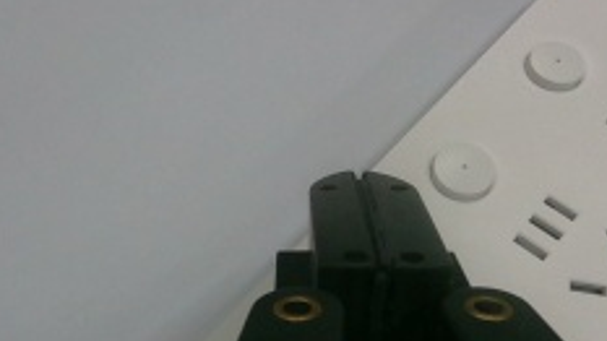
> How wide is the round button at pixel x=462, y=170, so I know how far to open the claw? Tell me briefly.
1.4 centimeters or so.
> What's the 3D distance the power strip at pixel x=577, y=160 to the round button at pixel x=462, y=170? Tell me briefly.
Close to 2.8 centimeters.
> The round button at pixel x=462, y=170 — depth? Tell me briefly.
13.1 centimeters or so.
